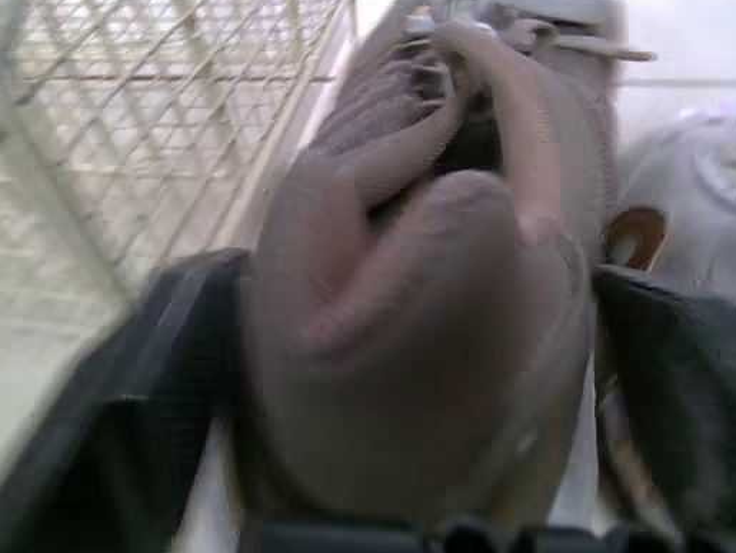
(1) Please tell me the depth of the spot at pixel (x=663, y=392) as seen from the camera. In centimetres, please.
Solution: Approximately 7.4 cm.
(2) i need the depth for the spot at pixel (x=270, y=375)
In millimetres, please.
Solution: Somewhere near 68 mm.
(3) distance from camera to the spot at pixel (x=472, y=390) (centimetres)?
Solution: I'd estimate 6.6 cm.
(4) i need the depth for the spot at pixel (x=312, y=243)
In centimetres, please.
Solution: Its depth is about 7.0 cm.
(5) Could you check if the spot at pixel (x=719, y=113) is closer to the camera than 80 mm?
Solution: no
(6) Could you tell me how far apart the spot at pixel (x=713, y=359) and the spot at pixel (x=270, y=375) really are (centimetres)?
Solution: My estimate is 5.4 cm.
